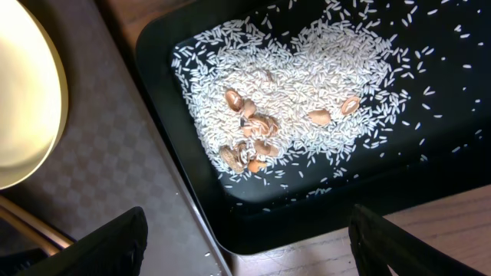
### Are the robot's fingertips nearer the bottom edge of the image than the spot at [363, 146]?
Yes.

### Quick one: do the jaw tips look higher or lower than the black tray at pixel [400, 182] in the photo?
Lower.

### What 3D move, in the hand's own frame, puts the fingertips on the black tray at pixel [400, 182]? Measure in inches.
right: 5.2; down: 2.0; forward: 4.0

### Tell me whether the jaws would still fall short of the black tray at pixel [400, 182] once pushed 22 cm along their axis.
No.

